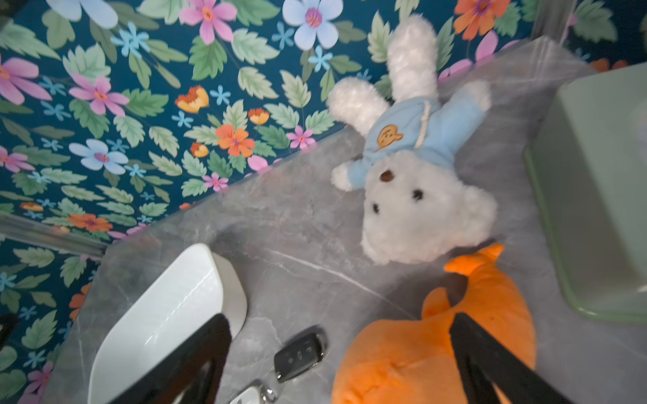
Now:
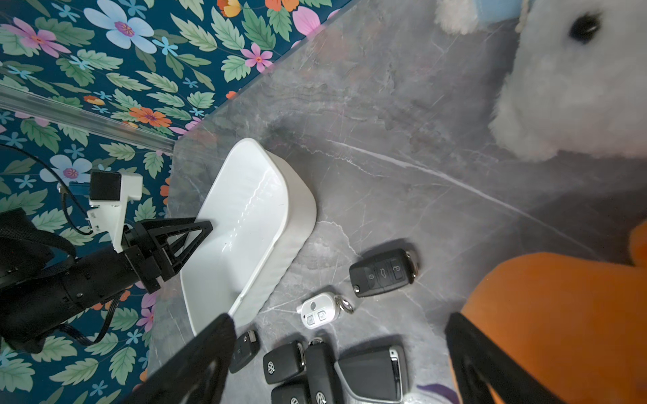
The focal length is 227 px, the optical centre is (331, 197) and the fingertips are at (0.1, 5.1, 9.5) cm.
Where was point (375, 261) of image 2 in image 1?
[294, 345]
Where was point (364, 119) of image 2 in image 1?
[293, 234]
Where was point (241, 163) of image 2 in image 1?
[186, 267]
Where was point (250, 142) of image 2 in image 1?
[201, 247]
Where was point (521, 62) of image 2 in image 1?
[364, 215]
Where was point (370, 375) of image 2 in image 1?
out of view
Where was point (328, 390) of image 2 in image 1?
out of view
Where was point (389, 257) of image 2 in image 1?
[304, 341]
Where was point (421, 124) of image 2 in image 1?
[328, 240]
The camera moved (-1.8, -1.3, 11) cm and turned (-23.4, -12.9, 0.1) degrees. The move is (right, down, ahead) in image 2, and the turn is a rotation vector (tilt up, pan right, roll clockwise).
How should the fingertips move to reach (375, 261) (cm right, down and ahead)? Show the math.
In image 1: (294, 345)
Lens distortion: small
Corrected for the turn = (294, 345) rotated by (23.4, 12.9, -0.1) degrees = (348, 235)
Disparity in x = 348 − 375 = -27 px
Pixels from centre = 348 − 331 = 17 px
Depth = (focal length × move right − pixels from centre × move ahead) ÷ disparity = (227 × (-1.8) − 17 × 11) ÷ (-27) = (-408.6 − 187) ÷ (-27) = -595.6 ÷ (-27) = 22.1 cm
Right of the camera ≈ 4.3 cm
Down from the camera ≈ 5.8 cm
Offset = (right, down, depth) − fingertips = (4.3, 5.8, 22.1) − (0.1, 5.1, 9.5) = (4.2, 0.7, 12.6) cm
Between the fingers? no
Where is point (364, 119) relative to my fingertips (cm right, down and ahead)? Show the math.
In image 1: (293, 234)
Lens distortion: small, but non-square pixels can throw off triangulation
Depth ≈ 27.4 cm
Right of the camera ≈ 4.0 cm
Down from the camera ≈ -8.7 cm
Offset = (right, down, depth) − fingertips = (4.0, -8.7, 27.4) − (0.1, 5.1, 9.5) = (3.9, -13.8, 17.9) cm
Between the fingers? no
